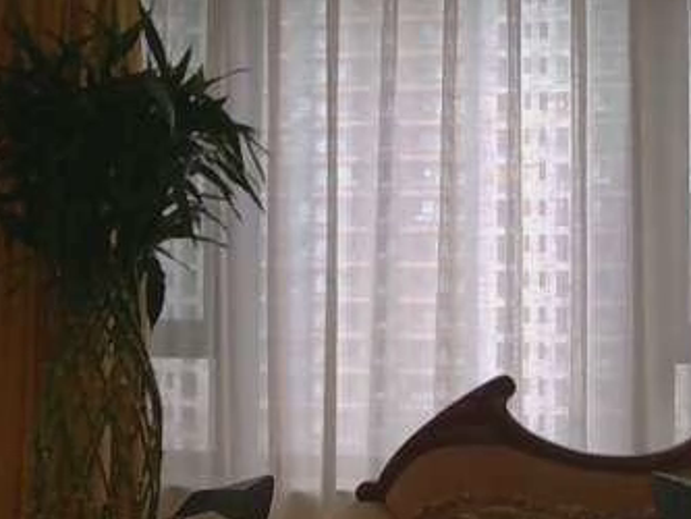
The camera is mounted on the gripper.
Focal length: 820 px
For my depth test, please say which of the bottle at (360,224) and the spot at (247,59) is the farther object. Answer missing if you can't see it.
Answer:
missing
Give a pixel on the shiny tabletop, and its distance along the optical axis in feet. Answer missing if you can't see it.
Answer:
missing
